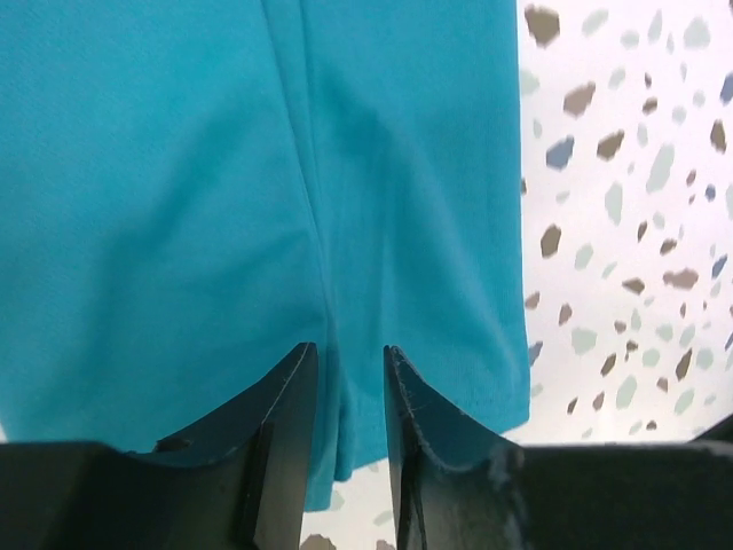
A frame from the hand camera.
Input: Please tell me the depth of the spot at pixel (591, 44) as seen from the camera. Reply in plain English.
Output: The distance from the camera to the spot at pixel (591, 44) is 8.1 inches.
Input: Find the depth of the spot at pixel (411, 293). Reply in plain English.
Output: The spot at pixel (411, 293) sits 7.5 inches from the camera.
Input: What's the distance from my viewpoint to the spot at pixel (237, 360)? Reply in plain English.
Output: In this image, the depth of the spot at pixel (237, 360) is roughly 6.7 inches.
